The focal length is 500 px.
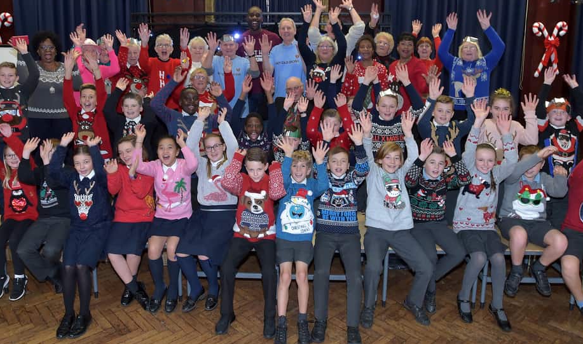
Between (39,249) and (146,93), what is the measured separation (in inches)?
69.7

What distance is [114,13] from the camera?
22.4 ft

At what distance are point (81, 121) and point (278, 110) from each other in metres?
1.61

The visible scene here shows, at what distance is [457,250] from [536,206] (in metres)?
0.73

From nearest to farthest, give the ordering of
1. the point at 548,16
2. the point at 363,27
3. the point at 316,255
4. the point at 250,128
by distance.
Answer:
the point at 316,255 → the point at 250,128 → the point at 363,27 → the point at 548,16

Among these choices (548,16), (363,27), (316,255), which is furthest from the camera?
(548,16)

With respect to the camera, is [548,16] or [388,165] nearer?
[388,165]

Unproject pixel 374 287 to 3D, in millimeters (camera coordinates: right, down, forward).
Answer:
(548, 758, 3343)

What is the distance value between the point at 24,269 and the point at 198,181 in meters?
1.43

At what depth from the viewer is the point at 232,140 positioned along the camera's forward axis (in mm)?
3696

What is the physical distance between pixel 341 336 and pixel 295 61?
2.45 m

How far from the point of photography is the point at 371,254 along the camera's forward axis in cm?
335

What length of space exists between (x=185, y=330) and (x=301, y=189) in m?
1.18

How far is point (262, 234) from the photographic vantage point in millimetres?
3356

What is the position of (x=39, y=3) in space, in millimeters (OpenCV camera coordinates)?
(-3409, -2281, 6734)

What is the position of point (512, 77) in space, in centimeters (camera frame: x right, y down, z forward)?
(298, -128, 681)

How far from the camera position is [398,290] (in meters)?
3.90

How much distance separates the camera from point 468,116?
4.16 meters

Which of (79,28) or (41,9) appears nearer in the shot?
(79,28)

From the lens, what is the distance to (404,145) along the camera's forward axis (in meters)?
3.94

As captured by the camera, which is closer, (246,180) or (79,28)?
(246,180)

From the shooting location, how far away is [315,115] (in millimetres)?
4112

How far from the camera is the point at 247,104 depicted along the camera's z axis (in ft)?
15.0
